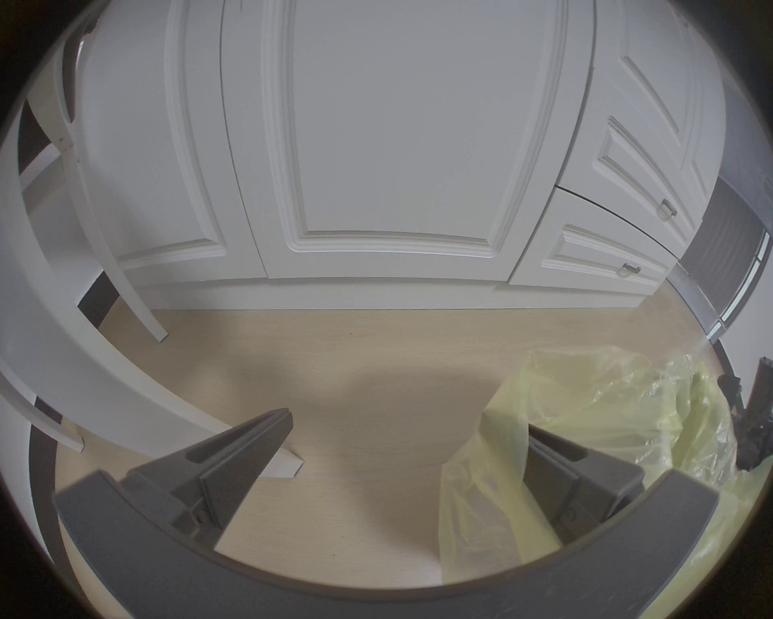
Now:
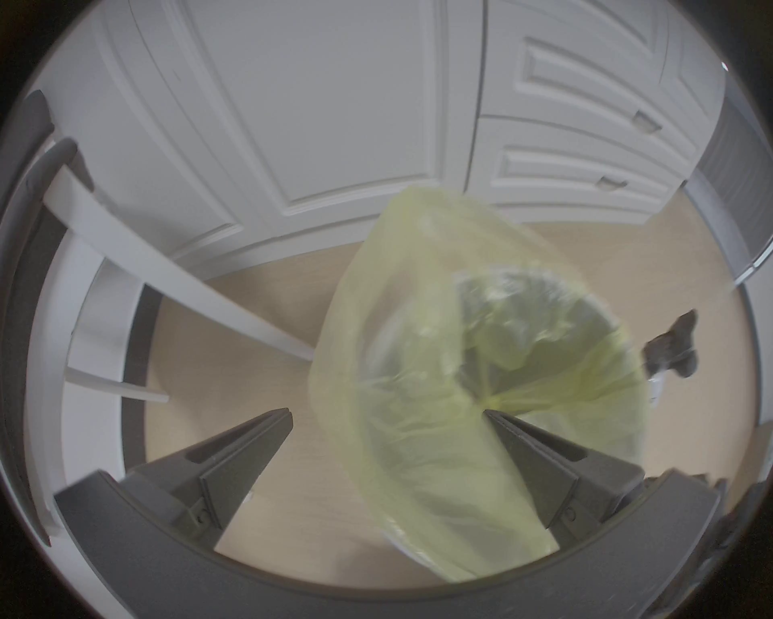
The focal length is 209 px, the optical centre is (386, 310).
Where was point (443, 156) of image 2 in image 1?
[510, 223]
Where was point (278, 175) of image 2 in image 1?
[305, 187]
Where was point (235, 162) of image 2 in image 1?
[252, 146]
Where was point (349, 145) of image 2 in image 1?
[417, 176]
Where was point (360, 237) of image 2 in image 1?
[378, 304]
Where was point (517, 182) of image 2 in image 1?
[561, 265]
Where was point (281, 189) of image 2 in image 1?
[301, 209]
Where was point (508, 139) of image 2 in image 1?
[570, 218]
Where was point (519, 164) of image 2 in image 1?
[570, 246]
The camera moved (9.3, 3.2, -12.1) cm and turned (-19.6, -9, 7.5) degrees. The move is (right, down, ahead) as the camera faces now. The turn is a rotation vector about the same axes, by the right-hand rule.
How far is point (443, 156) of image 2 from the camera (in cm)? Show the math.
Match in image 1: (510, 223)
Lens distortion: too large to triangulate
Depth ≈ 28.8 cm
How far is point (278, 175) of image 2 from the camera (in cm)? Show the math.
Match in image 1: (305, 187)
Lens distortion: too large to triangulate
Depth ≈ 28.3 cm
